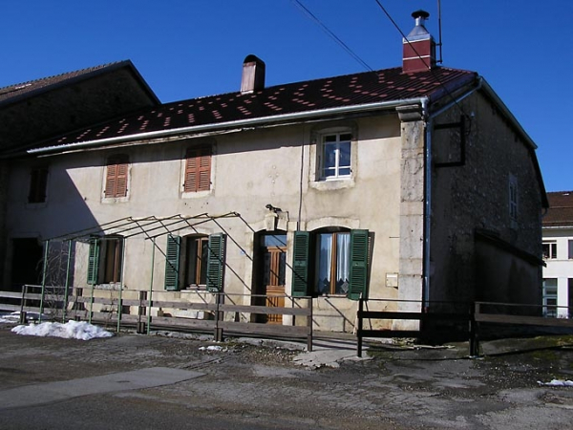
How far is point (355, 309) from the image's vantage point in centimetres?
1326

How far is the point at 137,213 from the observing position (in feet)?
55.0

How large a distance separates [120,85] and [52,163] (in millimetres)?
5419

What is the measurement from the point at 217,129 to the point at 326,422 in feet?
32.6

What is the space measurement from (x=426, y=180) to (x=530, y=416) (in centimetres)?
641

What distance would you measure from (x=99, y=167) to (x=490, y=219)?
36.6ft

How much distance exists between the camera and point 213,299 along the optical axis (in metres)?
15.1

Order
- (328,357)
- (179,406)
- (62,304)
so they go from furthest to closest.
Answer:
(62,304) > (328,357) > (179,406)

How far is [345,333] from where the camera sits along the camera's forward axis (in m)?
13.1

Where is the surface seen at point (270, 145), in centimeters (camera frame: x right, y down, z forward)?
(-38, -168, 1474)

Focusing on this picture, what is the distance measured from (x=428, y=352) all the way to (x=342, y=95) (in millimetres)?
6868

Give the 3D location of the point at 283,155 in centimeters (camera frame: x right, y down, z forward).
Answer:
(-8, -143, 1452)

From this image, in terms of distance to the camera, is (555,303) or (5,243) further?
(555,303)

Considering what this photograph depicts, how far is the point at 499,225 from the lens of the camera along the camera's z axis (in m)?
17.4

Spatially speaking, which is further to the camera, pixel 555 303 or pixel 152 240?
pixel 555 303

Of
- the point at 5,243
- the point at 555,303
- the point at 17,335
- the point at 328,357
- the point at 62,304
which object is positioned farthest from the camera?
the point at 555,303

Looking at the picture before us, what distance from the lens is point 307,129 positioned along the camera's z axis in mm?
14227

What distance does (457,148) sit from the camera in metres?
14.7

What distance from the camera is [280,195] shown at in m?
14.4

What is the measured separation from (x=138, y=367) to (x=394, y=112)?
23.8 feet

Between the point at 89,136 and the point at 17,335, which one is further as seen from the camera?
the point at 89,136

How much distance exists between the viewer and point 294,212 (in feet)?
46.6

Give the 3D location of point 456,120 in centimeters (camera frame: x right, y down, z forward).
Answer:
(412, -228, 1477)
